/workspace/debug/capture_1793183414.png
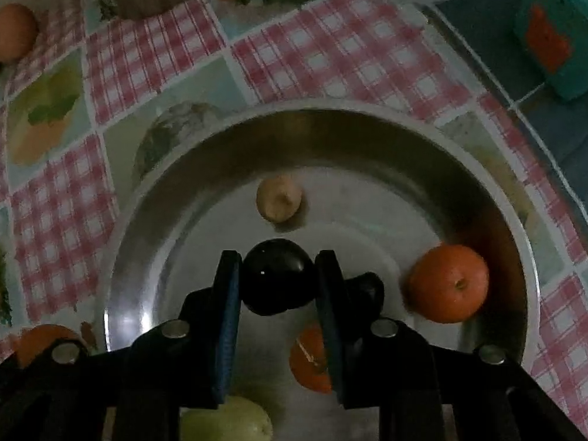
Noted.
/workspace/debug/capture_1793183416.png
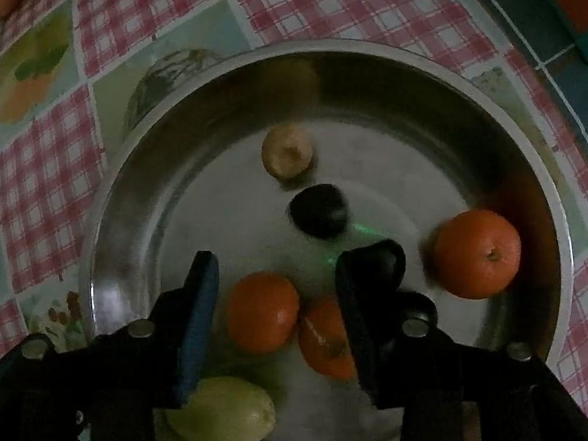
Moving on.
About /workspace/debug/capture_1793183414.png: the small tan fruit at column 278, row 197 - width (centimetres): 2.5
